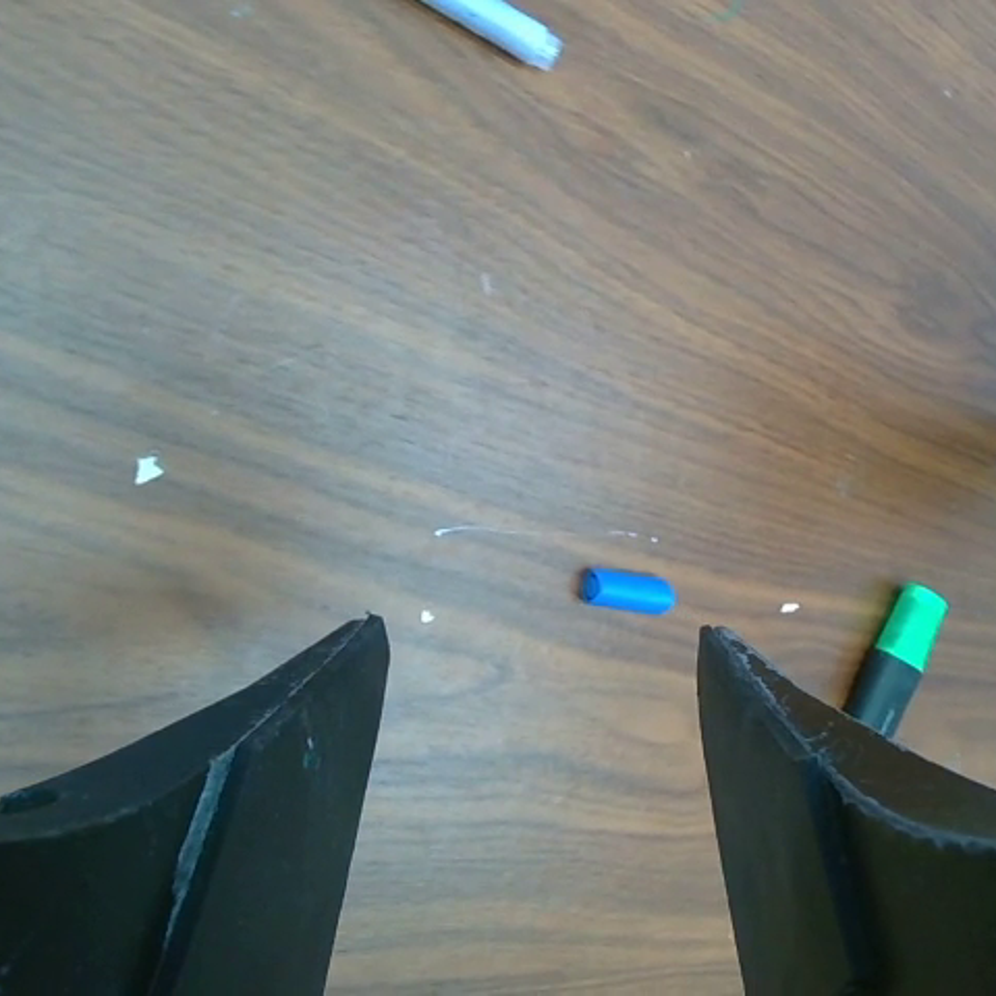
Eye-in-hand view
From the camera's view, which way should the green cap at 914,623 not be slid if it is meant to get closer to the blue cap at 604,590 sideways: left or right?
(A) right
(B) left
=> A
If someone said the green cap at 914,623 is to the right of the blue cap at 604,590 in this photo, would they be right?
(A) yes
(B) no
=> A
